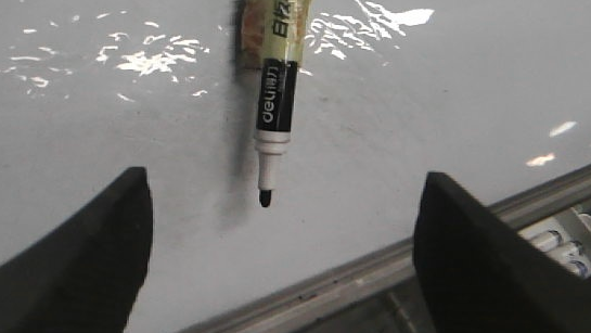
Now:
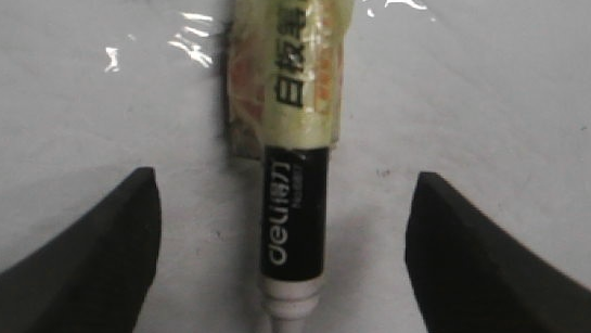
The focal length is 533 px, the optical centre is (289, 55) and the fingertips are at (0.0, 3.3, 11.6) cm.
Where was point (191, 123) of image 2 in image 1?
[216, 51]
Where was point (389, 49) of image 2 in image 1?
[330, 27]
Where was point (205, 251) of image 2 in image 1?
[219, 128]
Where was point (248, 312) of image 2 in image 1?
[241, 170]
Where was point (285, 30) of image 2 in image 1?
out of view
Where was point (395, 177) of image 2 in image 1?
[329, 103]
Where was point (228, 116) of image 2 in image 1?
[240, 46]
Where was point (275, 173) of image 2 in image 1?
[269, 72]
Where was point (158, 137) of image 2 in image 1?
[198, 57]
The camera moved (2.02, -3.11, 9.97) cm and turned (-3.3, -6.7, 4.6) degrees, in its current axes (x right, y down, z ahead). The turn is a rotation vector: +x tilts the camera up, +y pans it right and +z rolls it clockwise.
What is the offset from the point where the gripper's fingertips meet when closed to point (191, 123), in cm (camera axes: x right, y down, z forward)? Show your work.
In image 1: (216, 51)
Lens distortion: small
With the camera's turn undone = (216, 51) rotated by (3.3, 6.7, -4.6) degrees = (277, 24)
Parallax in y = 24 - 123 = -99 px
Pixels from centre = 24 - 55 = -31 px
Depth = (focal length * move down - pixels from centre * move ahead) / parallax = (533 * (-3.11) - (-31) * 9.97) / (-99) = (-1657.63 - (-309.07)) / (-99) = -1348.56 / (-99) = 13.6 cm
Right of the camera = (x - centre x) * depth / focal length = (191 - 289) * 13.6 / 533 = -2.5 cm
Down from the camera = (y - centre y) * depth / focal length = (123 - 55) * 13.6 / 533 = 1.7 cm
Offset = (right, down, depth) - fingertips = (-2.5, 1.7, 13.6) - (0.0, 3.3, 11.6) = (-2.5, -1.6, 2.0) cm
Is that point where the fingertips would close? no
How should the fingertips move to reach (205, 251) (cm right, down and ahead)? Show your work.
In image 1: (219, 128)
Lens distortion: small
With the camera's turn undone = (219, 128) rotated by (3.3, 6.7, -4.6) degrees = (287, 99)
Parallax in y = 99 - 251 = -152 px
Pixels from centre = 99 - 55 = 44 px
Depth = (focal length * move down - pixels from centre * move ahead) / parallax = (533 * (-3.11) - 44 * 9.97) / (-152) = (-1657.63 - 438.68) / (-152) = -2096.31 / (-152) = 13.8 cm
Right of the camera = (x - centre x) * depth / focal length = (205 - 289) * 13.8 / 533 = -2.2 cm
Down from the camera = (y - centre y) * depth / focal length = (251 - 55) * 13.8 / 533 = 5.1 cm
Offset = (right, down, depth) - fingertips = (-2.2, 5.1, 13.8) - (0.0, 3.3, 11.6) = (-2.2, 1.8, 2.2) cm
Is that point where the fingertips would close? no
